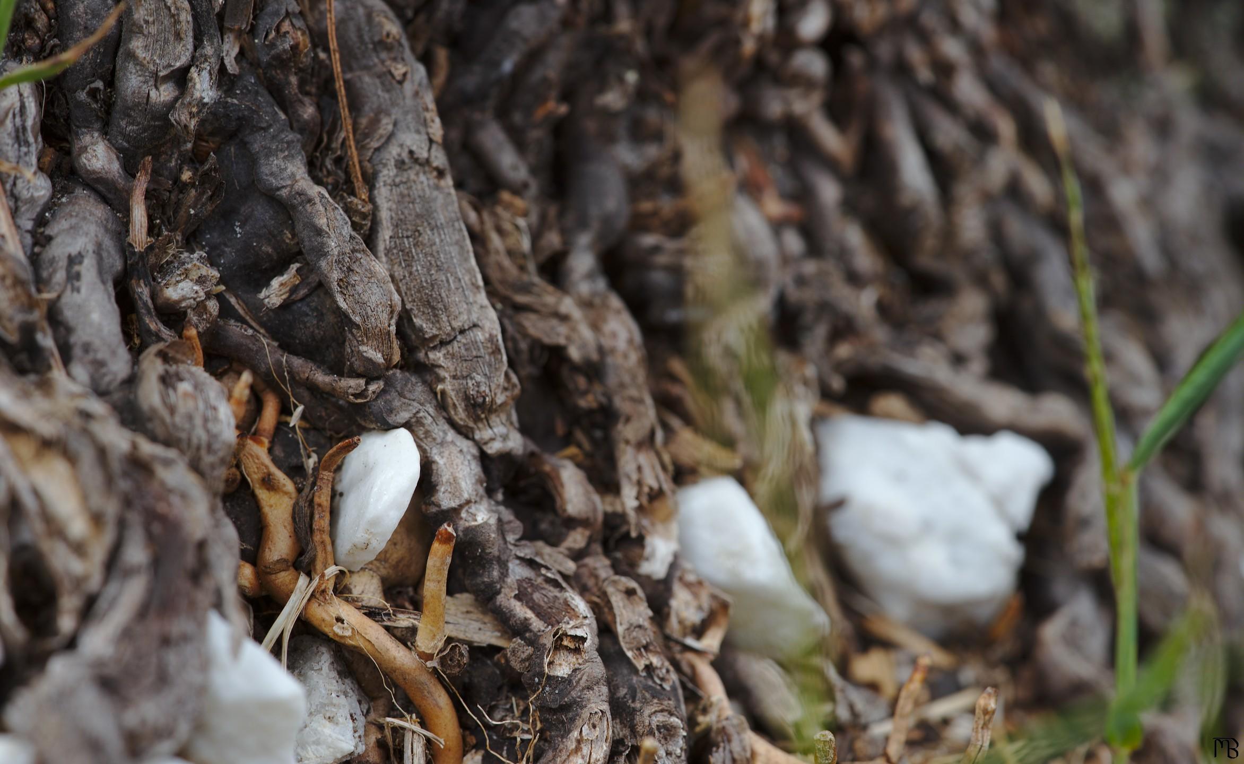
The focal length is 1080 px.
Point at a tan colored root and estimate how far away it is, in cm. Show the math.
Position in the image: (326, 510)
Edges: (316, 592), (336, 444)
Size in the image = sqrt((336 - 316)**2 + (592 - 444)**2) = 149 px
Real size ~ 2.3 cm
Depth = focal length * real size / size in the image = 1080 * 2.3 / 149 = 16.7 cm
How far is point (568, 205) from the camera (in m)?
0.229
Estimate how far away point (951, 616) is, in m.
0.242
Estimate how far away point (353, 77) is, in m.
0.192
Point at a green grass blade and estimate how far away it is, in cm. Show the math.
Position in the image: (1105, 427)
Edges: (1055, 103), (1134, 681)
Size in the image = sqrt((1134 - 1055)**2 + (681 - 103)**2) = 583 px
Real size ~ 9.0 cm
Depth = focal length * real size / size in the image = 1080 * 9.0 / 583 = 16.7 cm
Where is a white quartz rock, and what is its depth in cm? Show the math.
Position in the image: (931, 515)
Edges: (816, 426), (1015, 580)
Size in the image = sqrt((1015 - 816)**2 + (580 - 426)**2) = 252 px
Real size ~ 5.6 cm
Depth = focal length * real size / size in the image = 1080 * 5.6 / 252 = 24.0 cm
